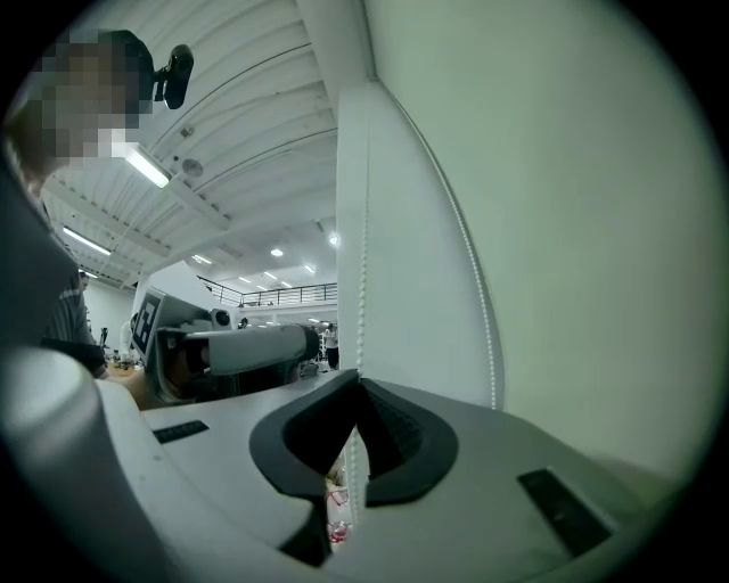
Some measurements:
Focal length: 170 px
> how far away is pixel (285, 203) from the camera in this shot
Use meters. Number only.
1.760
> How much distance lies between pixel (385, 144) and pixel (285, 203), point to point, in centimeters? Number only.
181.7
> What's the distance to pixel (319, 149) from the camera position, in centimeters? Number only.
120.5
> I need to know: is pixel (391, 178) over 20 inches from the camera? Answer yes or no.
No.
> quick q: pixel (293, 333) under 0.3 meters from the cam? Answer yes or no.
Yes.
